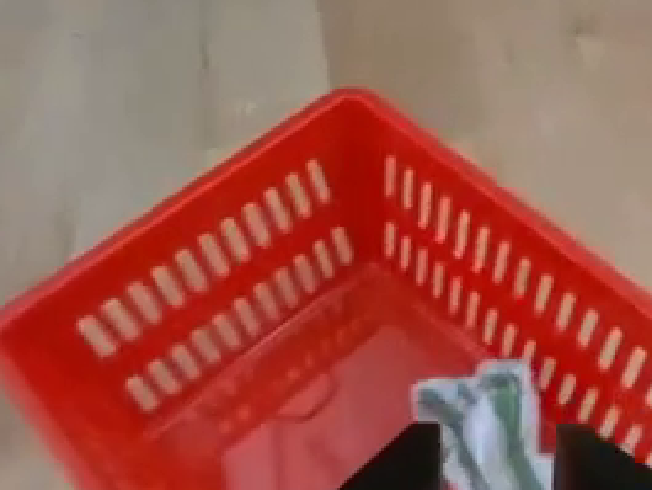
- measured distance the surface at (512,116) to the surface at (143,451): 16.8 centimeters.
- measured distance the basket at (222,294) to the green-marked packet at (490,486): 8.8 centimeters.
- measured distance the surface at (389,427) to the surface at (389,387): 1.2 centimeters.
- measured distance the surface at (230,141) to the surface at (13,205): 7.8 centimeters.
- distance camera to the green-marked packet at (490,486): 17.9 centimeters.
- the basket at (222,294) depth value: 22.0 centimeters.
